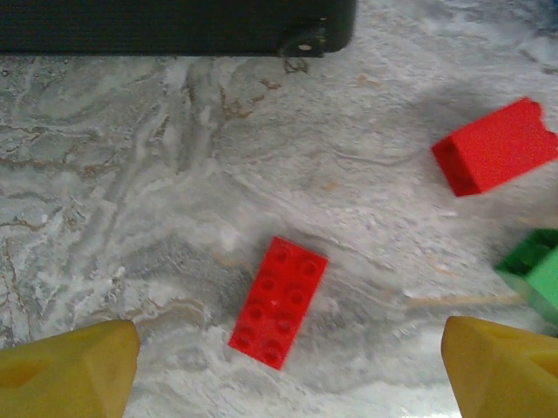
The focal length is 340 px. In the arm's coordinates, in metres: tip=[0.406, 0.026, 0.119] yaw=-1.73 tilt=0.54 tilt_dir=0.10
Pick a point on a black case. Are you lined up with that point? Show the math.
Black case: at (285, 28)
Going straight down, the gripper lands at: (312, 289)
Gap right in the picture ≈ -0.009 m
Gap up in the picture ≈ 0.125 m
Picture right, in the arm's axes = (cos(yaw), sin(yaw)) = (cos(-1.73), sin(-1.73)) = (-0.159, -0.987)
Picture up, in the arm's axes = (-sin(yaw), cos(yaw)) = (0.987, -0.159)
Move = gap right * picture right + gap up * picture up = -0.009 * (-0.159, -0.987) + 0.125 * (0.987, -0.159) = (0.125, -0.011) m
Target = tip + move = (0.406, 0.026) + (0.125, -0.011) = (0.531, 0.015) m
Distance to move = sqrt(0.125^2 + (-0.011)^2) = 0.125 m
Lined up (within 0.02 m)? 0.125 >= 0.02, so no
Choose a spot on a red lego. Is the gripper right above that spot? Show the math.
Red lego: at (285, 285)
Going straight down, the gripper lands at: (312, 289)
Gap right in the picture ≈ -0.013 m
Gap up in the picture ≈ 0.002 m
Picture right, in the arm's axes = (cos(yaw), sin(yaw)) = (cos(-1.73), sin(-1.73)) = (-0.159, -0.987)
Picture up, in the arm's axes = (-sin(yaw), cos(yaw)) = (0.987, -0.159)
Move = gap right * picture right + gap up * picture up = -0.013 * (-0.159, -0.987) + 0.002 * (0.987, -0.159) = (0.004, 0.013) m
Target = tip + move = (0.406, 0.026) + (0.004, 0.013) = (0.410, 0.039) m
Distance to move = sqrt(0.004^2 + 0.013^2) = 0.014 m
Lined up (within 0.02 m)? 0.014 < 0.02, so yes
